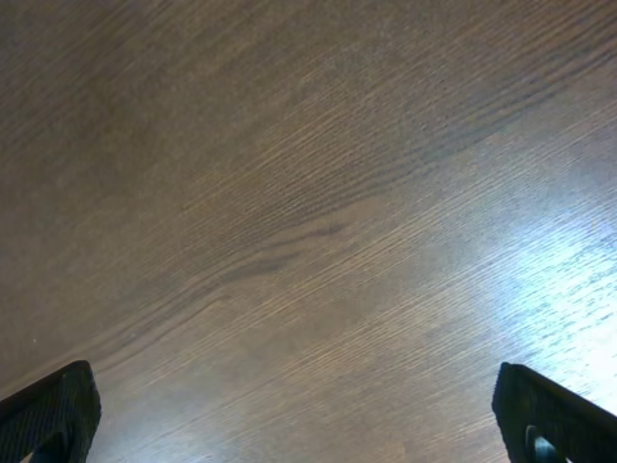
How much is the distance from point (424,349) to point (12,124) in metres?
0.339 m
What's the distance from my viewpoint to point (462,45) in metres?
0.262 m
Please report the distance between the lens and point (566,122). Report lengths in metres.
0.268 m
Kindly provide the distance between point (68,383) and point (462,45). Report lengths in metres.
0.273 m
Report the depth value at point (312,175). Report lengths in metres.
0.285 m
